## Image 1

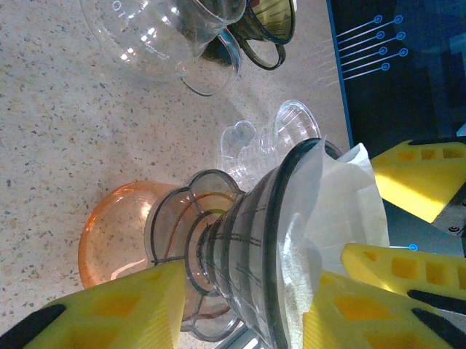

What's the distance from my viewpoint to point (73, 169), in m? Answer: 0.199 metres.
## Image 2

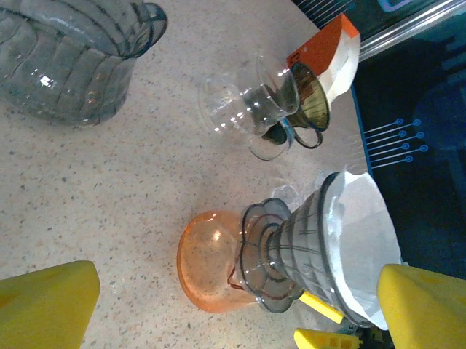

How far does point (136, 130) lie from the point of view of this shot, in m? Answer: 0.284 metres.
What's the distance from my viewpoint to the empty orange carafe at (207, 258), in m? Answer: 0.309 metres.
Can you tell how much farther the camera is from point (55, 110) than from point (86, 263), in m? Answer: 0.115 metres.
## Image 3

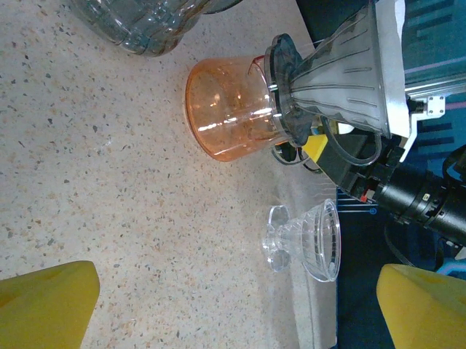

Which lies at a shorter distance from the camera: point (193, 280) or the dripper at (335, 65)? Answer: The dripper at (335, 65).
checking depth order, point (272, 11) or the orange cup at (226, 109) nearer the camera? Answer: The orange cup at (226, 109).
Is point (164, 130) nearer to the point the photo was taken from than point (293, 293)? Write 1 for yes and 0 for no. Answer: 1
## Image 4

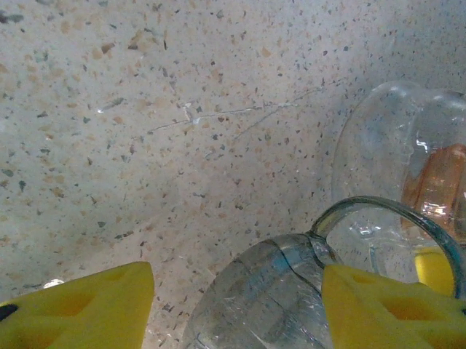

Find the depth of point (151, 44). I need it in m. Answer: 0.102 metres.
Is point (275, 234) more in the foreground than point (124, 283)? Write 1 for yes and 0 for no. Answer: 0
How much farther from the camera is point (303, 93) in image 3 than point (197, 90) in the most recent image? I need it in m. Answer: 0.111 metres.
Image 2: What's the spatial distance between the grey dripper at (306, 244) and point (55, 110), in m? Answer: 0.198 metres.
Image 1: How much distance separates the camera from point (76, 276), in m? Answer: 0.192 metres.
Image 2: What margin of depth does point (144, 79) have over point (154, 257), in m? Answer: 0.043 metres.
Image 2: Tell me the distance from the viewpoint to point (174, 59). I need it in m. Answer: 0.347 metres.
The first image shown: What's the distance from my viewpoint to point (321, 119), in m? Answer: 0.557 metres.
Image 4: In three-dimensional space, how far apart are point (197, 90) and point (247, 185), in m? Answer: 0.052 metres.
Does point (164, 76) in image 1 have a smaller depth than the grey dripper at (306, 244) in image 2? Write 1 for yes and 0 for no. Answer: 0
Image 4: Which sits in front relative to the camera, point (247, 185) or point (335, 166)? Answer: Point (247, 185).
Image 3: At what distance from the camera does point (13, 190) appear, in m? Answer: 0.143 metres.
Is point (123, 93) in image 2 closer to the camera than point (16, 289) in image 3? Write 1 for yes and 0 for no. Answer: 0
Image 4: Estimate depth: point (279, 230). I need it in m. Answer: 0.161 metres.
